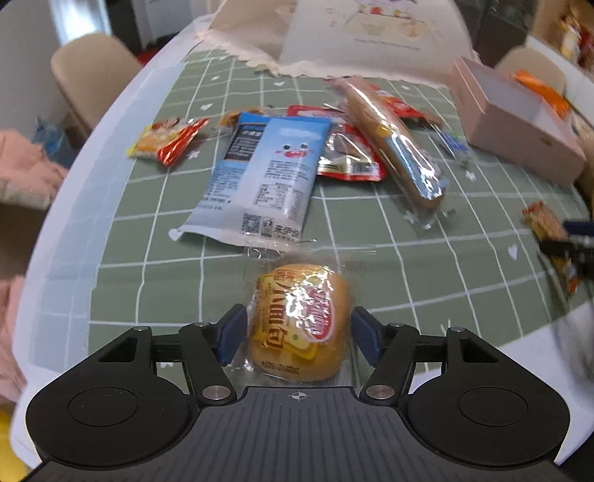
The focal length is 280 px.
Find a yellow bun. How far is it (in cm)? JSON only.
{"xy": [300, 325], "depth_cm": 12.8}
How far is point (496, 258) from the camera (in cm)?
20.3
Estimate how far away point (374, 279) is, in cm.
19.2
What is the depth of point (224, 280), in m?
0.19
